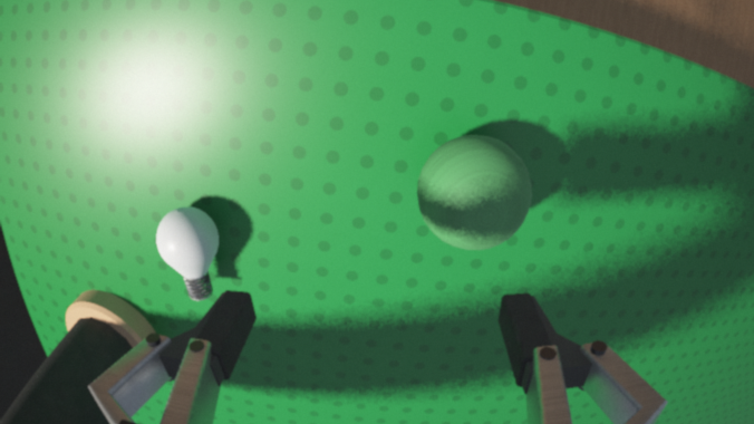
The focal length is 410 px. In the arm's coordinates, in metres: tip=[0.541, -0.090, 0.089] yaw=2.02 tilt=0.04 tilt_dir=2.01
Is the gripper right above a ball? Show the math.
Ball: pixel (474, 192)
Where the gripper would land: (378, 185)
Error right in the picture ≈ 0.042 m
Error up in the picture ≈ 0.016 m
Picture right, in the arm's axes = (cos(yaw), sin(yaw)) = (cos(2.02), sin(2.02)) = (-0.434, 0.901)
Picture up, in the arm's axes = (-sin(yaw), cos(yaw)) = (-0.901, -0.434)
Move = error right × picture right + error up × picture up = 0.042 × (-0.434, 0.901) + 0.016 × (-0.901, -0.434) = (-0.033, 0.031) m
Target = tip + move = (0.541, -0.090) + (-0.033, 0.031) = (0.508, -0.059) m
Length of the move = √((-0.033)² + 0.031²) = 0.045 m
Lined up (within 0.02 m)? 0.045 ≥ 0.02, so no
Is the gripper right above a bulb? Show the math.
Bulb: pixel (190, 248)
Where the gripper would land: (378, 185)
Error right in the picture ≈ -0.103 m
Error up in the picture ≈ -0.022 m
Picture right, in the arm's axes = (cos(yaw), sin(yaw)) = (cos(2.02), sin(2.02)) = (-0.434, 0.901)
Picture up, in the arm's axes = (-sin(yaw), cos(yaw)) = (-0.901, -0.434)
Move = error right × picture right + error up × picture up = -0.103 × (-0.434, 0.901) + (-0.022) × (-0.901, -0.434) = (0.065, -0.083) m
Target = tip + move = (0.541, -0.090) + (0.065, -0.083) = (0.606, -0.173) m
Length of the move = √(0.065² + (-0.083)²) = 0.105 m
Lined up (within 0.02 m)? 0.105 ≥ 0.02, so no
